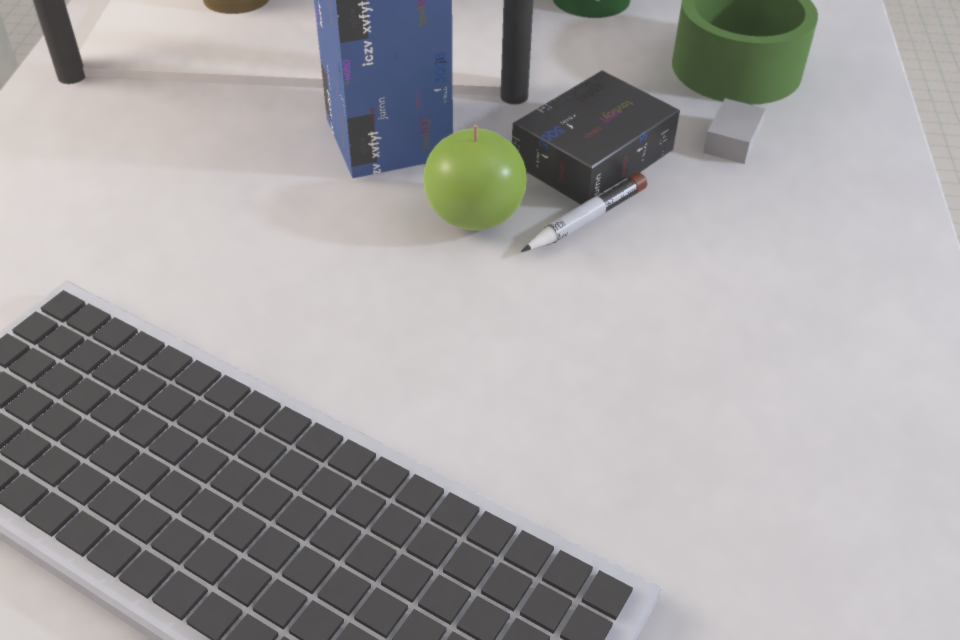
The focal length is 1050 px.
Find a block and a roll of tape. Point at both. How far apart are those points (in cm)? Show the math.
Block: pixel (734, 131), depth ≈ 67.3 cm
Roll of tape: pixel (743, 57), depth ≈ 69.9 cm
Offset across the image ≈ 5.6 cm
Depth offset = 69.9 − 67.3 = 2.6 cm
Straight-line distance = √(offset across the image² + depth offset²) = √(5.6² + 2.6²) = 6.2 cm
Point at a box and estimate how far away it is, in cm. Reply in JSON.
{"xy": [595, 136], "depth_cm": 64.1}
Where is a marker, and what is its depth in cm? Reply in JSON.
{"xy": [589, 211], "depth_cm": 62.6}
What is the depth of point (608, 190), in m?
0.64
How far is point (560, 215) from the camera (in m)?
0.64
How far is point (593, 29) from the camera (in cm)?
79.3
